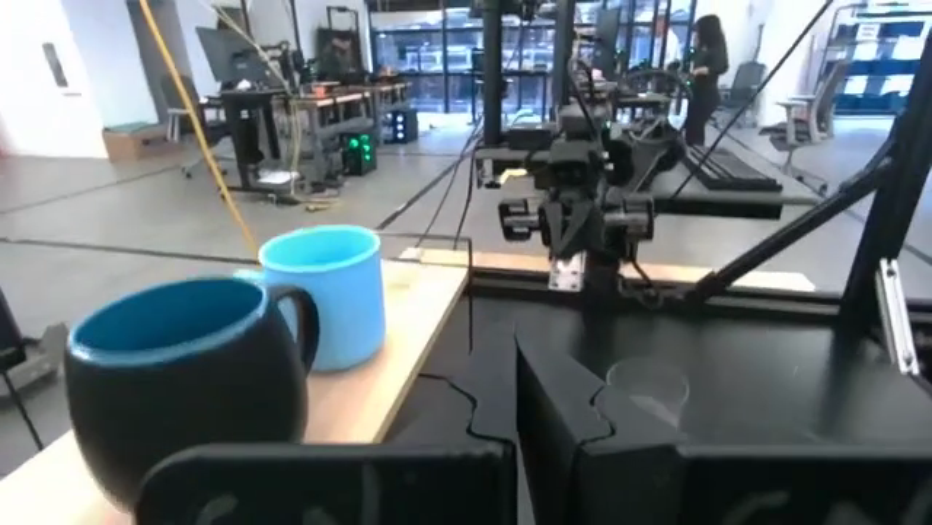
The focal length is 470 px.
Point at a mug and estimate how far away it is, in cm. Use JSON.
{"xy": [184, 371], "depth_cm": 19.4}
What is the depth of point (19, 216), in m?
3.656
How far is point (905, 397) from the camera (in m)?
0.534
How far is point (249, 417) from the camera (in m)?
0.217
